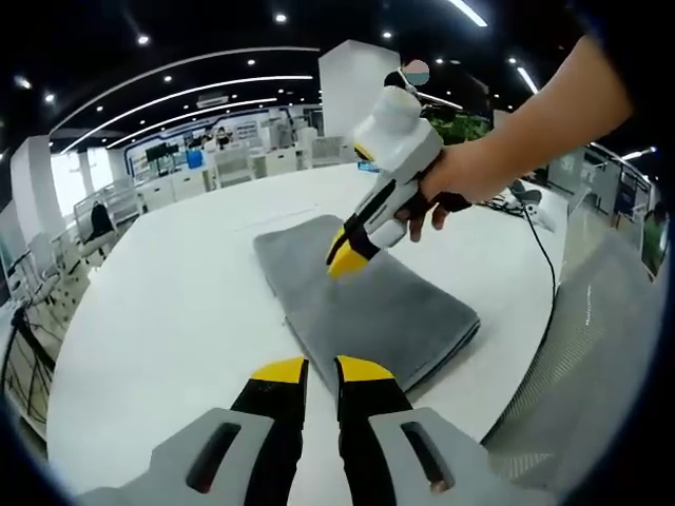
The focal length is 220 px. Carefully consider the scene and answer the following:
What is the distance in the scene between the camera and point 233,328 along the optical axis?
248 millimetres

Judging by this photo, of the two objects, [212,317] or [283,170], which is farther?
[283,170]

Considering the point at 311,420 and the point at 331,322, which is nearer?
the point at 311,420

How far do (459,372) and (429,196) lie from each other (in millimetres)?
180

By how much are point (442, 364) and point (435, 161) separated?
19.7 cm

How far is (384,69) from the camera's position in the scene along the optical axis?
98.09 inches

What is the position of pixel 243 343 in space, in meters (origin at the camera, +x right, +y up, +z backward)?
(-0.102, -0.096, -0.229)

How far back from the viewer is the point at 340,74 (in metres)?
2.72

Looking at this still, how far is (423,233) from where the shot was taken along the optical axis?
444 millimetres

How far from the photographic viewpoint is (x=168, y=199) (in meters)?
2.17

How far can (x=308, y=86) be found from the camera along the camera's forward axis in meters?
4.60

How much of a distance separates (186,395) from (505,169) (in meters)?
0.39

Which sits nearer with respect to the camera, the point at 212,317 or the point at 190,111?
the point at 212,317

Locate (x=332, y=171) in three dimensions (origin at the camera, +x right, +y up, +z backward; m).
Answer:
(0.003, 0.443, -1.077)

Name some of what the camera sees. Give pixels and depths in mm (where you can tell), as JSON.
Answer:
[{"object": "black cable", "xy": [551, 267]}, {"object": "grey towel", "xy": [380, 306], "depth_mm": 267}, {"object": "white table", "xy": [169, 316], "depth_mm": 259}]

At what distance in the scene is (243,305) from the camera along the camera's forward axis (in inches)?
11.18

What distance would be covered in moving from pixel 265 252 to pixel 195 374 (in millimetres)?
256

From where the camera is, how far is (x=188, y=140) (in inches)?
185.21
